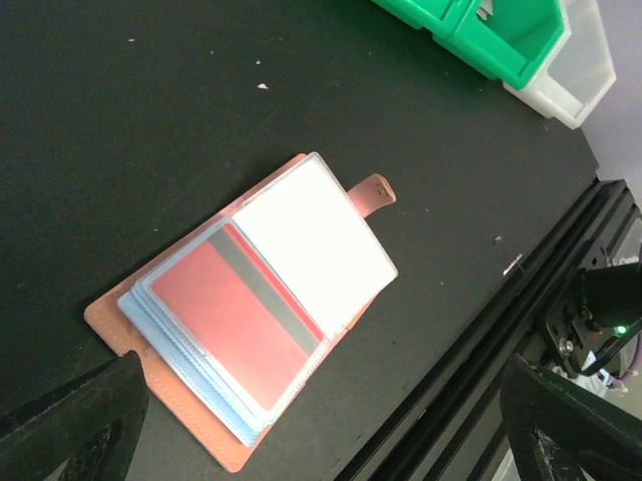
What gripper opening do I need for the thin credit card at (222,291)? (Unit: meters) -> 0.053 m
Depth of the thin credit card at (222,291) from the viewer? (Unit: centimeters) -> 19.7 cm
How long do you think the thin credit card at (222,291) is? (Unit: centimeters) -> 8.5 cm
